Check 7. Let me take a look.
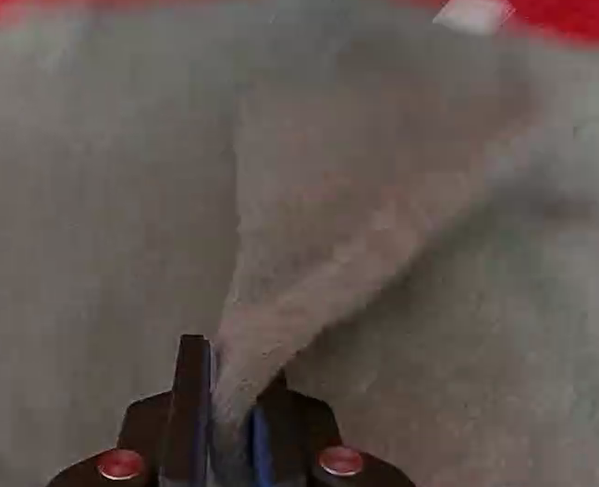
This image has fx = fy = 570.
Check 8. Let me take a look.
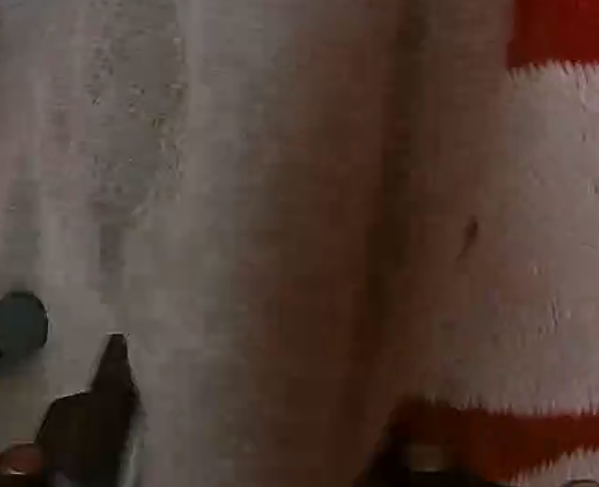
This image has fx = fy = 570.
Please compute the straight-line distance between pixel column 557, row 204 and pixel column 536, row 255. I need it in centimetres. 1.1 cm
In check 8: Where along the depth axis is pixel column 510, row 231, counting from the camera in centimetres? 10.6 cm
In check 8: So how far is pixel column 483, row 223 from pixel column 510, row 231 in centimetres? 0.6 cm
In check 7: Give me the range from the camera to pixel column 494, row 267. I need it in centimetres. 18.1 cm
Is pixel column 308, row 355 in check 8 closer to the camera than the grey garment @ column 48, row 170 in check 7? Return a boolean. true
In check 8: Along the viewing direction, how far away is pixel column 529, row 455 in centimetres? 10.8 cm
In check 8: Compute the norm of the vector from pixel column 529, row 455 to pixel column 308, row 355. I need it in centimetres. 5.7 cm
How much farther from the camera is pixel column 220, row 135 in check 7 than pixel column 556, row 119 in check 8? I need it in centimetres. 9.9 cm
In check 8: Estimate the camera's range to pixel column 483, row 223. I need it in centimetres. 10.9 cm
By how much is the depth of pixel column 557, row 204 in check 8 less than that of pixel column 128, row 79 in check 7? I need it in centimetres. 10.9 cm
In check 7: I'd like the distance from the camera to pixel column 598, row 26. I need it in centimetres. 20.0 cm
